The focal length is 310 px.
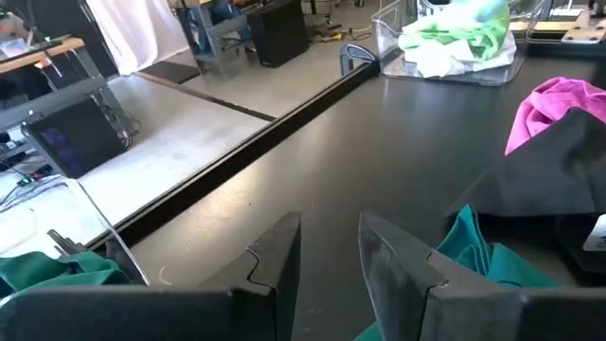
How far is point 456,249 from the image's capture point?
0.243 meters

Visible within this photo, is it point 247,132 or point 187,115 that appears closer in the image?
point 247,132

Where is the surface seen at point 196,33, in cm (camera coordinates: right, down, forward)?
(-133.2, -171.4, 372.8)

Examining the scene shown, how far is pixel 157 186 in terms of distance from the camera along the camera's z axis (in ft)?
6.869

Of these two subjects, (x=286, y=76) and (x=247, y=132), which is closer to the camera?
(x=247, y=132)

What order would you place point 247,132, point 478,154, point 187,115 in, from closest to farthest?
point 478,154 → point 247,132 → point 187,115

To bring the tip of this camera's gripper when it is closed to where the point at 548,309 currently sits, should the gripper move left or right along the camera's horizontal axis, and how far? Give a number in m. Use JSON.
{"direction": "right", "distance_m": 0.018}

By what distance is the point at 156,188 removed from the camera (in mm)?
2075

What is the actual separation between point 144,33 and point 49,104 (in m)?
1.880

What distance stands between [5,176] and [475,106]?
11.086 feet

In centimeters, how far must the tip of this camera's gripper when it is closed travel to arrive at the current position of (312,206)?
25.2

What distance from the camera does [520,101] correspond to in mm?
446

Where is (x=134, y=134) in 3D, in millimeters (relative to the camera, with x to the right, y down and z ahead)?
(-1604, -366, 2870)

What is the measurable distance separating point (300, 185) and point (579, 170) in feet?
0.890

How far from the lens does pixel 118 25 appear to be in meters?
3.571

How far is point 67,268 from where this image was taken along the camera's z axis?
0.890 ft

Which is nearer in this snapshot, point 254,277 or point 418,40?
point 254,277

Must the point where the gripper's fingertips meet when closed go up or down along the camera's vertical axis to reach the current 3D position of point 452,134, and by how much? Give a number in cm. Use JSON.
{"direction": "up", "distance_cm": 7.4}

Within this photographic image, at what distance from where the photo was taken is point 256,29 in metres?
3.491

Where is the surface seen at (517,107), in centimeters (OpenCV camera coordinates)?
(30.3, -9.5, 43.4)

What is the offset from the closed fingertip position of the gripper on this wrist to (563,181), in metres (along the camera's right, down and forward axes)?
(0.184, -0.013, 0.118)

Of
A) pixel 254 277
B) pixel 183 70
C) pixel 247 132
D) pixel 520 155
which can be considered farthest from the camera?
pixel 183 70

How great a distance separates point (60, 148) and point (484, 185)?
2885mm

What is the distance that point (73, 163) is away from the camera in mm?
2393

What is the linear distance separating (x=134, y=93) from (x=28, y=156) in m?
1.646

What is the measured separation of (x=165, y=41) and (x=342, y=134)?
4218mm

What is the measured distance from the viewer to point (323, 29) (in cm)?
403.8
